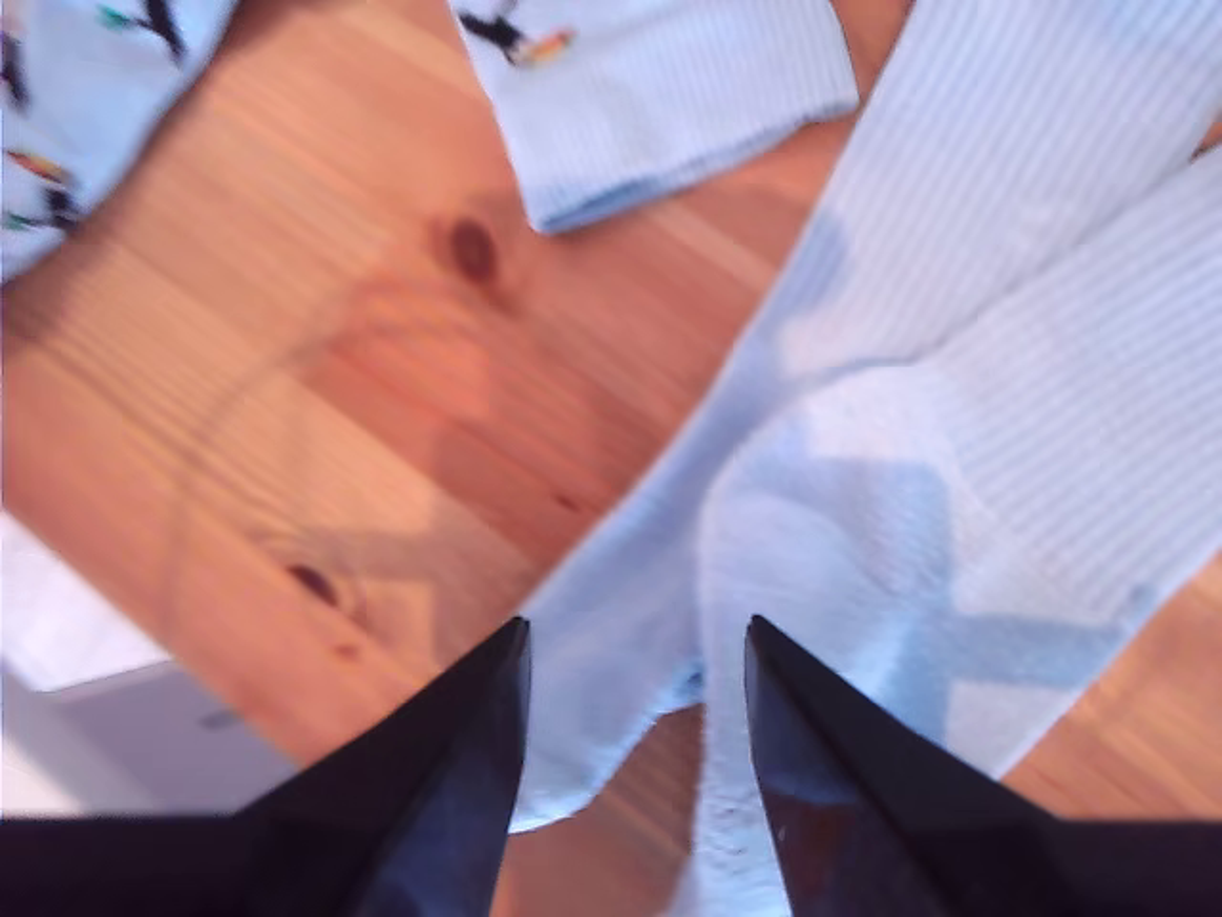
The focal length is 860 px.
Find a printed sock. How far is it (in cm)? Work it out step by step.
Location: (961, 524)
Edge pixels: (850, 377), (1065, 709)
Apparent span = √((1065 - 850)² + (709 - 377)²) = 396 px
Actual span ≈ 8.0 cm
Distance = focal length · actual span / apparent span = 860 · 8.0 / 396 = 17.4 cm
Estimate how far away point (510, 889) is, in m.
0.22
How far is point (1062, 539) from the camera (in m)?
0.17
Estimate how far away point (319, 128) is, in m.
0.23
